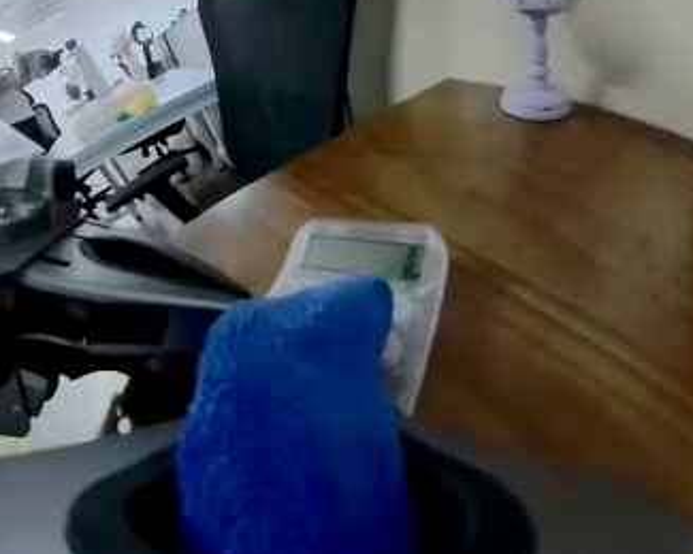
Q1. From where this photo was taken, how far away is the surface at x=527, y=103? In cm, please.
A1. about 29.1 cm

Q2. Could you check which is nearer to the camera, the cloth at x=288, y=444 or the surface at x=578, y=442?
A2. the cloth at x=288, y=444

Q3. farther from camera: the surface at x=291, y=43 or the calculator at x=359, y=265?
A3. the surface at x=291, y=43

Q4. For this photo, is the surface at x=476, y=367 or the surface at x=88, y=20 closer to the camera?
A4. the surface at x=476, y=367

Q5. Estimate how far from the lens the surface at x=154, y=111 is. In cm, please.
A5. about 78.2 cm

